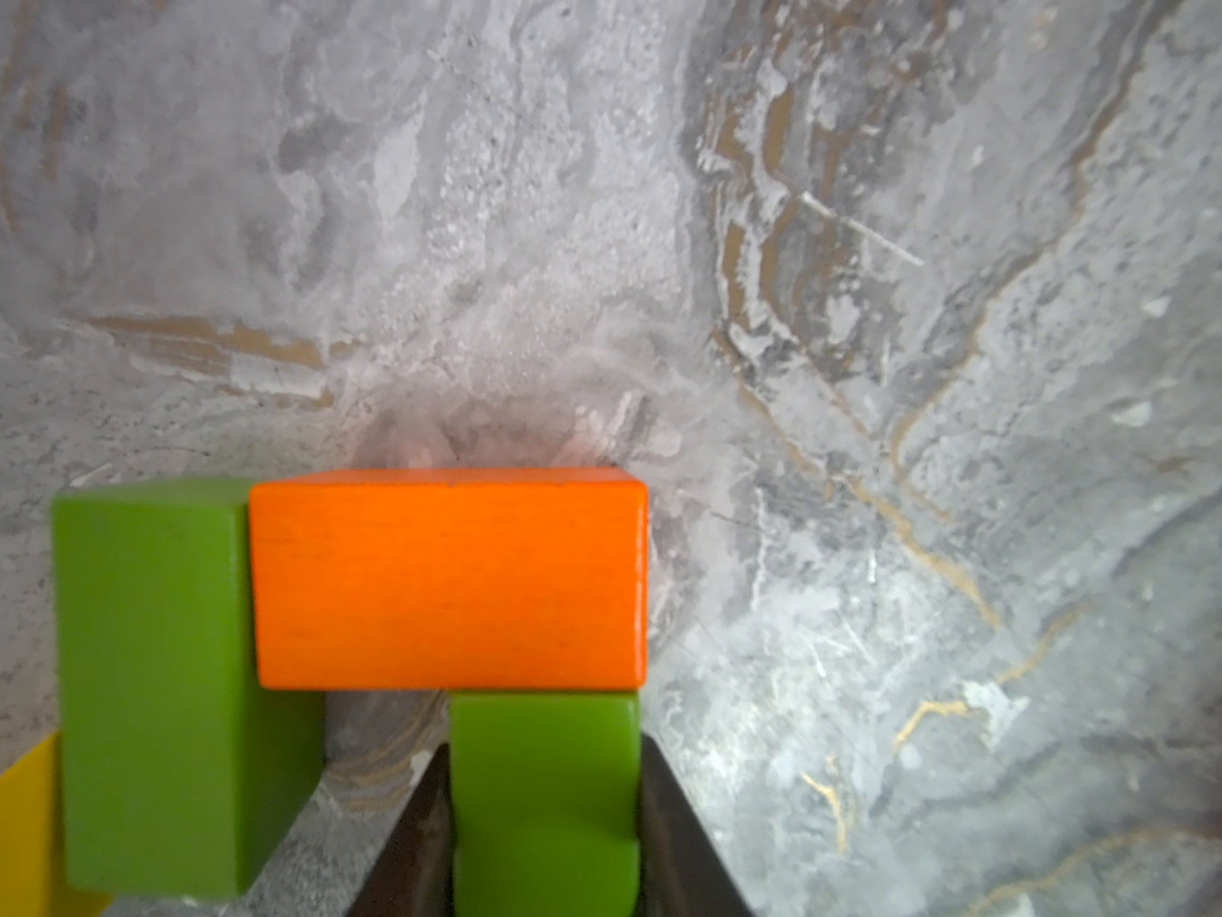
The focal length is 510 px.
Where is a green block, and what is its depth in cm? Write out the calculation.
Location: (544, 795)
Opposite edges: (452, 804), (638, 804)
Size in pixels = 638 − 452 = 186 px
Physical size ≈ 2.8 cm
Depth = focal length × physical size / size in pixels = 510 × 2.8 / 186 = 7.7 cm
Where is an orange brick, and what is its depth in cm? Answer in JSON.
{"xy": [451, 579], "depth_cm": 7.5}
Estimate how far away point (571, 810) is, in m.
0.077
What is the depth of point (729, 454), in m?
0.100
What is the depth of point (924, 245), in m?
0.097
